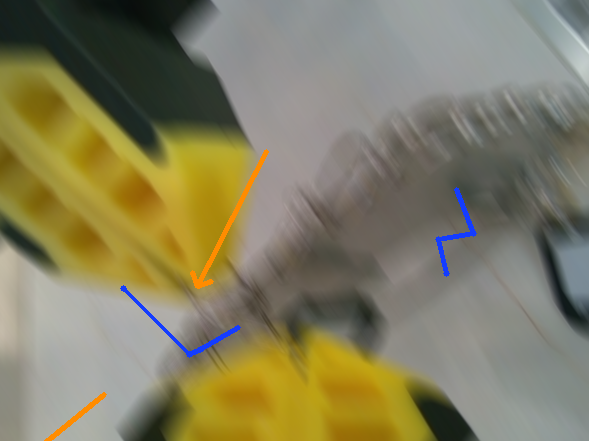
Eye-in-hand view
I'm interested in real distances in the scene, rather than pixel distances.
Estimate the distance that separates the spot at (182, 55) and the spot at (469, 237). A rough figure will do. approximately 0.15 m
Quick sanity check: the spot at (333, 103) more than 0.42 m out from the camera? no
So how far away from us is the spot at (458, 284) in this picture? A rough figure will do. approximately 0.18 m
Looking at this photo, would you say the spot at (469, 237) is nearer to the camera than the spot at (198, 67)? no
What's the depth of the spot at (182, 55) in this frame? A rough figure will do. approximately 0.10 m
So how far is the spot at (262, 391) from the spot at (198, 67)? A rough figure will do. approximately 0.09 m
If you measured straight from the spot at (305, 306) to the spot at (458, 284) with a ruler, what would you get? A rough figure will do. approximately 0.11 m
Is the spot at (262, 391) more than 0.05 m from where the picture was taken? yes
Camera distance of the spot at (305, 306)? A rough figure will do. approximately 0.11 m
